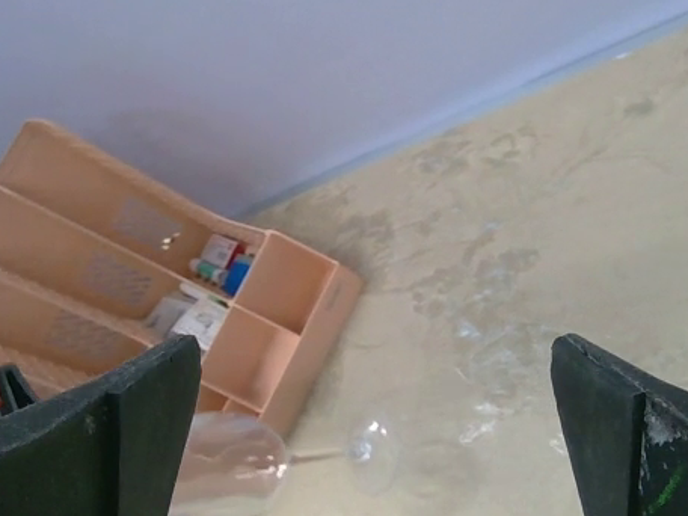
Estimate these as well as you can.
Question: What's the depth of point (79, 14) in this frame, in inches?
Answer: Depth: 24.2 in.

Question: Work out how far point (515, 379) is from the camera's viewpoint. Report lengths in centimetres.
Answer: About 45.3 cm from the camera.

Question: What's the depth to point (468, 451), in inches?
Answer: The camera is 17.8 in from point (468, 451).

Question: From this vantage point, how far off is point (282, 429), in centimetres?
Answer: Roughly 58.1 cm.

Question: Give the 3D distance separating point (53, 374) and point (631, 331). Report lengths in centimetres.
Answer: About 61.2 cm.

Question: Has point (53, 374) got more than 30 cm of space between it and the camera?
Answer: yes

